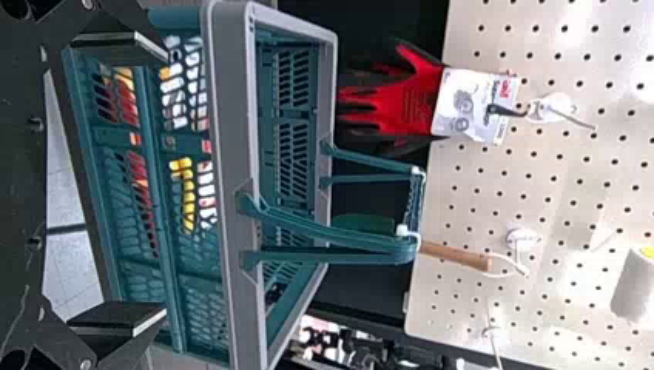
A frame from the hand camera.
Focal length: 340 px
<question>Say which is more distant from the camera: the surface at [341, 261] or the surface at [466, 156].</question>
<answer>It's the surface at [466, 156].</answer>
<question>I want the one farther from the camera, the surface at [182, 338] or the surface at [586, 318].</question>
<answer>The surface at [586, 318] is further away.</answer>
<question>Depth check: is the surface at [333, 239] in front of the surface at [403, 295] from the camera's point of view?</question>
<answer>Yes.</answer>
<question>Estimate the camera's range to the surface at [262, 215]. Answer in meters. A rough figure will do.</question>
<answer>Its depth is about 0.23 m.</answer>
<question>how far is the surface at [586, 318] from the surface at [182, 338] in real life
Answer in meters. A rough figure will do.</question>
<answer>Somewhere around 0.53 m.</answer>
